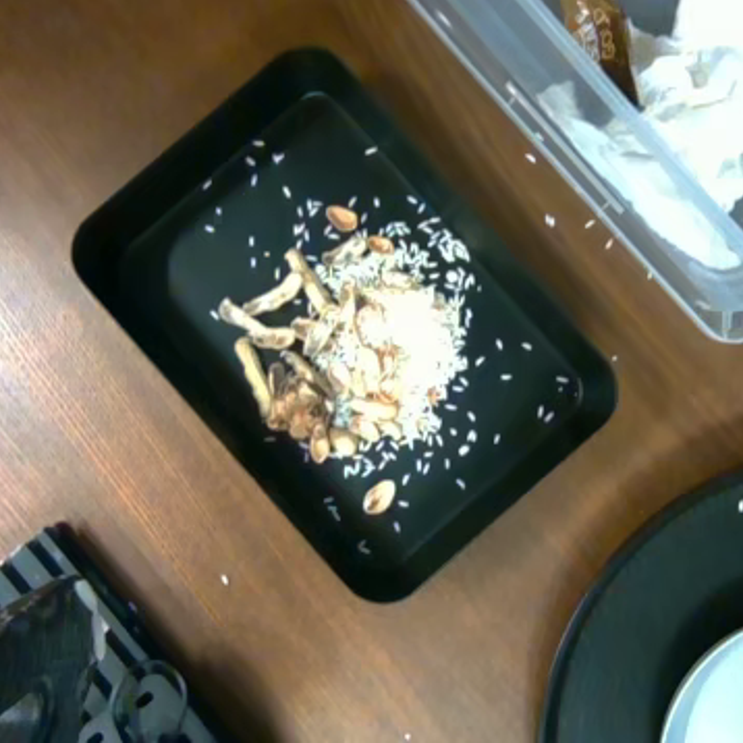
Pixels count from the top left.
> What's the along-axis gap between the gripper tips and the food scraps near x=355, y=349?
29.8 centimetres along the approach axis.
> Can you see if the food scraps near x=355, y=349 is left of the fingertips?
Yes.
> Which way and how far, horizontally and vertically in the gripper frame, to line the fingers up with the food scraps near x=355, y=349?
It's 4.4 centimetres to the left and 9.4 centimetres down in the gripper's frame.
